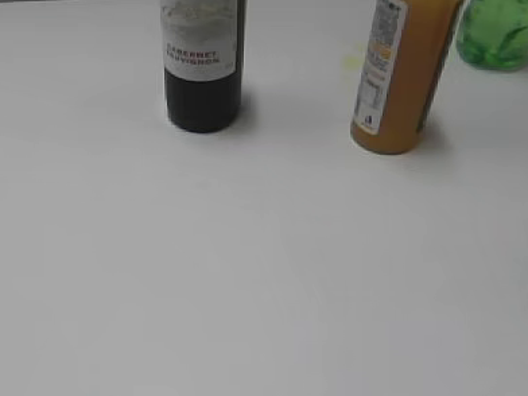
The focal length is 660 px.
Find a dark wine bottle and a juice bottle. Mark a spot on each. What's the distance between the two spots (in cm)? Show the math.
Dark wine bottle: at (201, 6), depth ~ 43.4 cm
Juice bottle: at (416, 6), depth ~ 40.8 cm
Difference across the image ~ 13.1 cm
Depth difference = 43.4 - 40.8 = 2.6 cm
Distance = sqrt(difference across the image**2 + depth difference**2) = sqrt(13.1**2 + 2.6**2) = 13.4 cm
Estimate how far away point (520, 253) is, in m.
0.425
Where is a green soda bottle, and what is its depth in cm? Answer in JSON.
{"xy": [504, 19], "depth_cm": 51.4}
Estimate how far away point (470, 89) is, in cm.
53.4
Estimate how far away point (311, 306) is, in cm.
41.2
